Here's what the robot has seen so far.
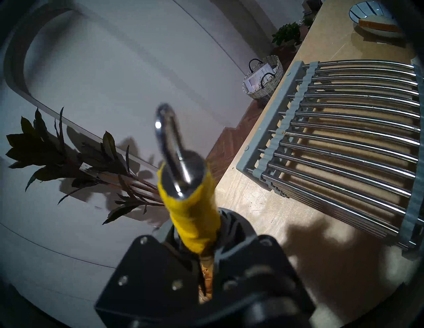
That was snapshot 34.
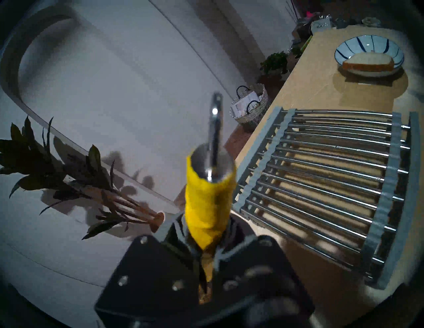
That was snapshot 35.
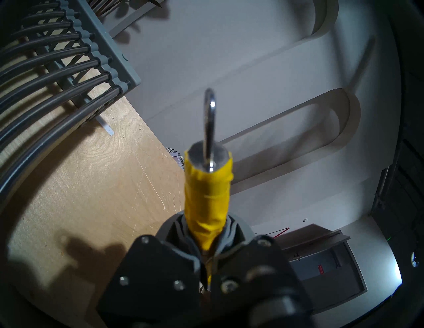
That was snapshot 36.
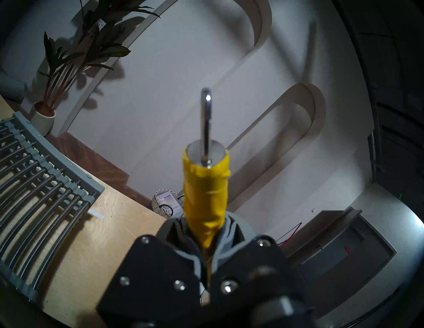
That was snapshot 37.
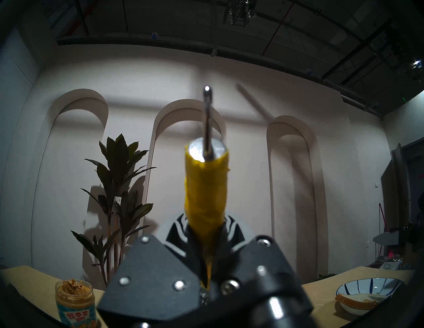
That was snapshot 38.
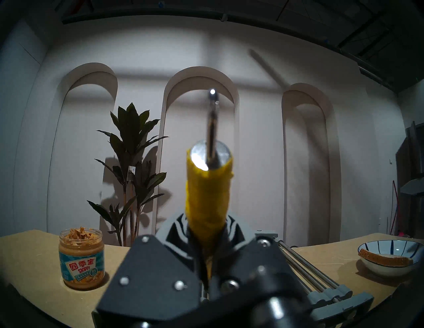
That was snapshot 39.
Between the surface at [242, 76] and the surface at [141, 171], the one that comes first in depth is the surface at [141, 171].
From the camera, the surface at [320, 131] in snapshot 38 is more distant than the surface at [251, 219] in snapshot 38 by fifty-one centimetres.
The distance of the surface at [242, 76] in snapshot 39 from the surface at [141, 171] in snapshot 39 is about one hundred forty-seven centimetres.
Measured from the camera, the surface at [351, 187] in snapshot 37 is two hundred ninety-five centimetres away.
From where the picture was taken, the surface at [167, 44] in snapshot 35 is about one hundred twenty-five centimetres away.
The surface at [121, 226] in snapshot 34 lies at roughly one hundred fifty-eight centimetres from the camera.
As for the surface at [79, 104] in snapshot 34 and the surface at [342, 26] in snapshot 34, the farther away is the surface at [79, 104] in snapshot 34.
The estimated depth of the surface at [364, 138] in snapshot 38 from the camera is two hundred sixty centimetres.
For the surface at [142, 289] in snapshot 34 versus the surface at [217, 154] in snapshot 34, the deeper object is the surface at [217, 154] in snapshot 34.
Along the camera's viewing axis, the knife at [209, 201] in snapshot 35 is six centimetres out.
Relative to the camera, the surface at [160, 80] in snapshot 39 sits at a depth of one hundred sixty-one centimetres.
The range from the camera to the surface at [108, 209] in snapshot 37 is thirty-four centimetres.
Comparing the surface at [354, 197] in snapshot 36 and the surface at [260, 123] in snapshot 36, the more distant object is the surface at [354, 197] in snapshot 36.
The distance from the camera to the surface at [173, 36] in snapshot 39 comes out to one hundred seventy-one centimetres.
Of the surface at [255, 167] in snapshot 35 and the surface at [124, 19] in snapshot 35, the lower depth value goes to the surface at [255, 167] in snapshot 35.
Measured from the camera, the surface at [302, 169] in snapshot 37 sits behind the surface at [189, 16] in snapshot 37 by eighty-three centimetres.
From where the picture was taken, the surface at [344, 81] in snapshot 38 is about three hundred sixteen centimetres away.
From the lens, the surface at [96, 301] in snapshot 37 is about nineteen centimetres away.
